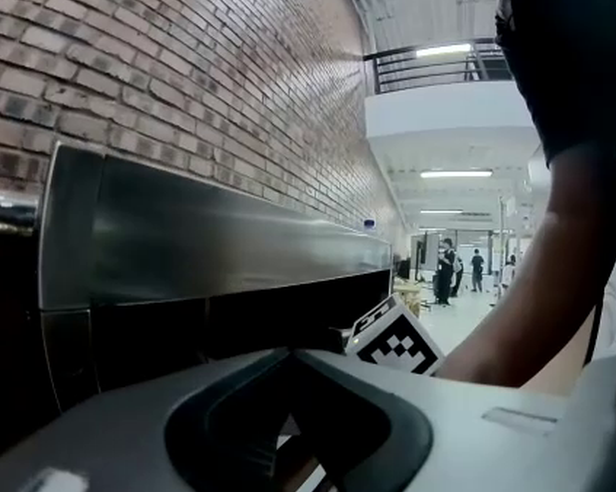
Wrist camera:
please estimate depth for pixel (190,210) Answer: 4.8 in.
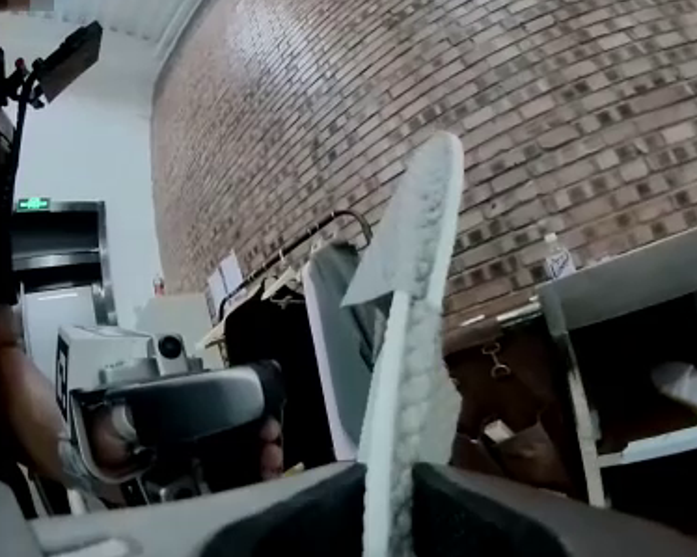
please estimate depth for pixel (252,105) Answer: 66.0 in.
